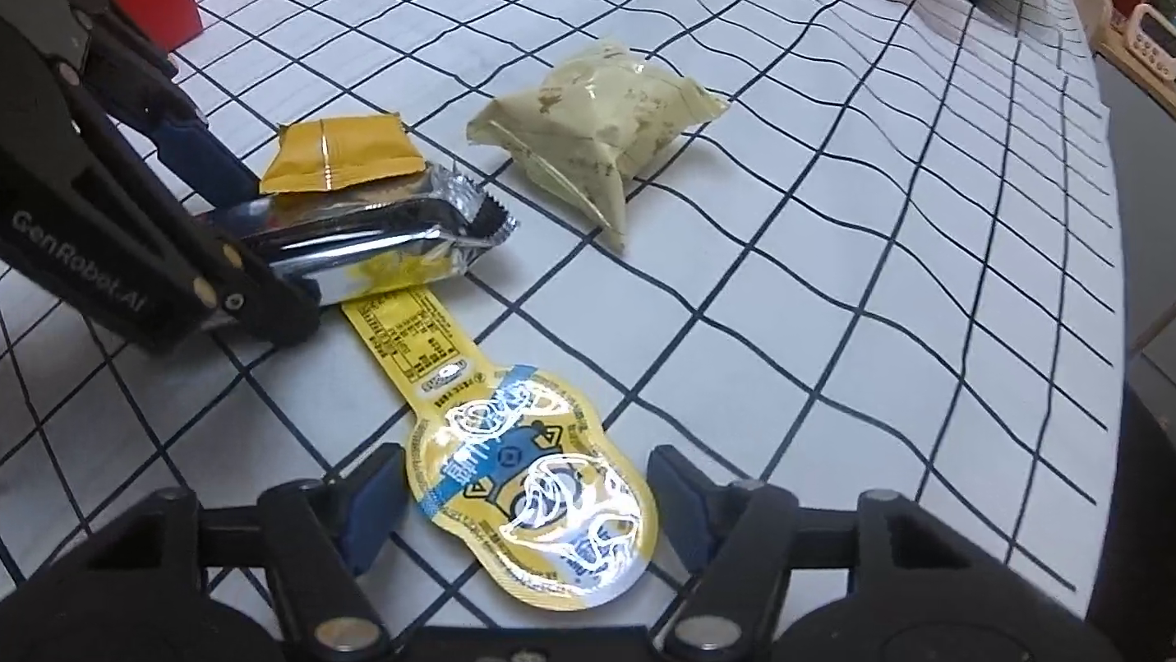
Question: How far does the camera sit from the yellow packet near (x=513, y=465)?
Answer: 5.7 inches.

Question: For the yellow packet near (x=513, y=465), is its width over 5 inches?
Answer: No.

